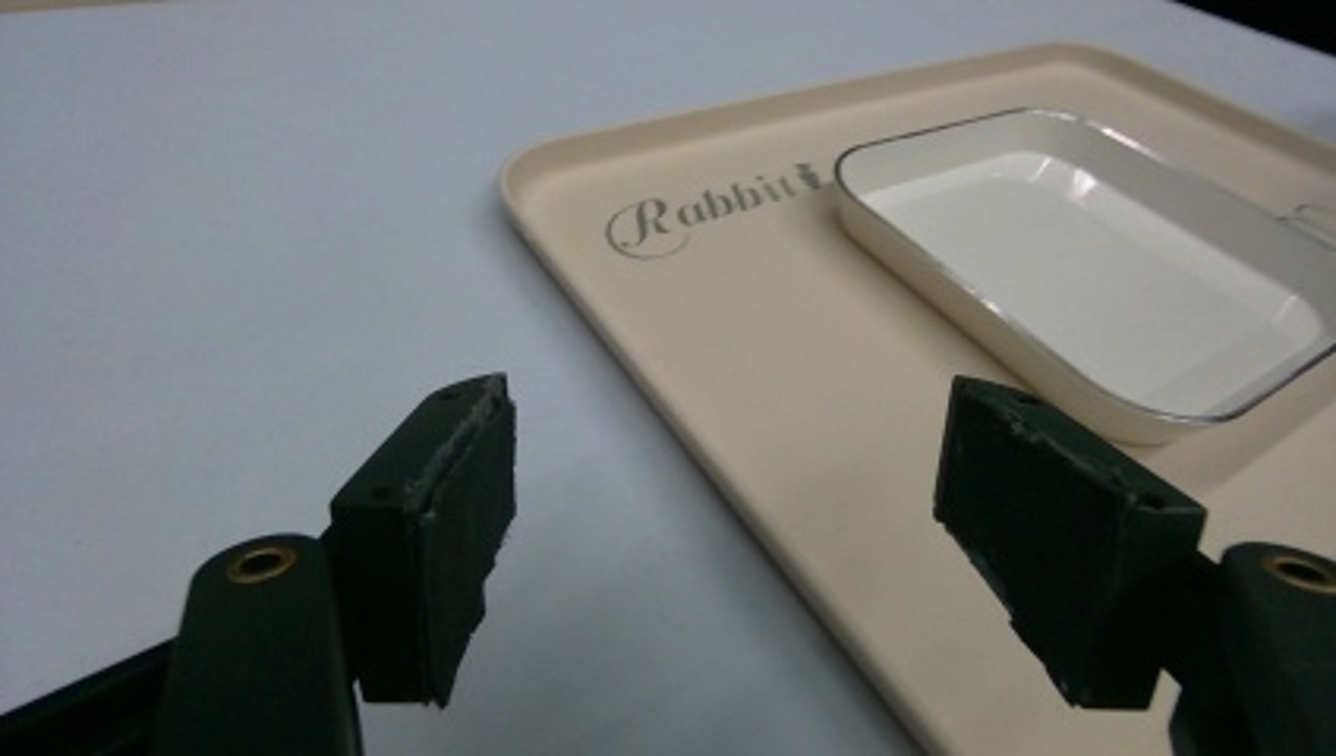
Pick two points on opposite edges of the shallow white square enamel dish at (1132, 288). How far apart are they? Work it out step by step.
True size ≈ 17.0 cm
Edge pixels: (851, 149), (1294, 377)
Apparent size = √((1294 − 851)² + (377 − 149)²) = 498 px
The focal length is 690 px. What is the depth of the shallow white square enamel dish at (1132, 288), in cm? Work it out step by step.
Depth = focal length × true size / apparent size = 690 × 17.0 / 498 = 23.6 cm
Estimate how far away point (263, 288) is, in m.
0.221
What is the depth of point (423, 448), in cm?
7.5
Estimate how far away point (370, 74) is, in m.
0.325
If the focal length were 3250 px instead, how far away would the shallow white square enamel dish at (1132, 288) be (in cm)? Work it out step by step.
Depth = focal length × true size / apparent size = 3250 × 17.0 / 498 = 110.9 cm
